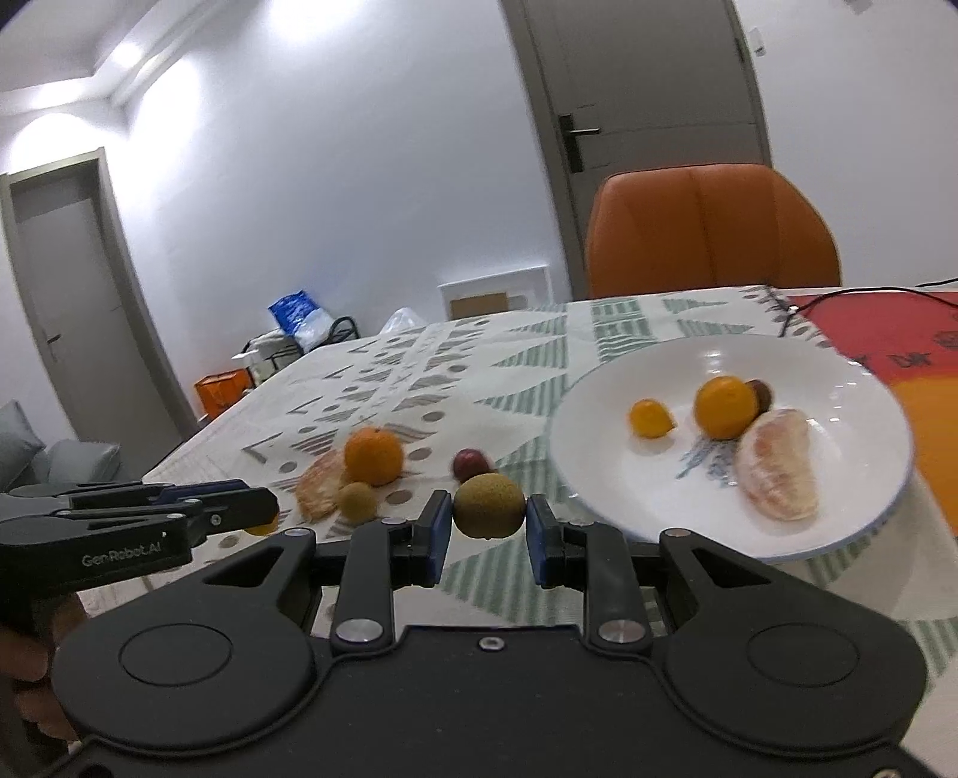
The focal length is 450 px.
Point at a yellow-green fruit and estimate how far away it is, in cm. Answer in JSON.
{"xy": [490, 503], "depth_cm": 12.9}
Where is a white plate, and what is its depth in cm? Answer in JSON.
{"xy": [627, 479], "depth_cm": 23.3}
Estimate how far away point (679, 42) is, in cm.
114.1
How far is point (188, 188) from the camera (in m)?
1.84
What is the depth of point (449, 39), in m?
1.32
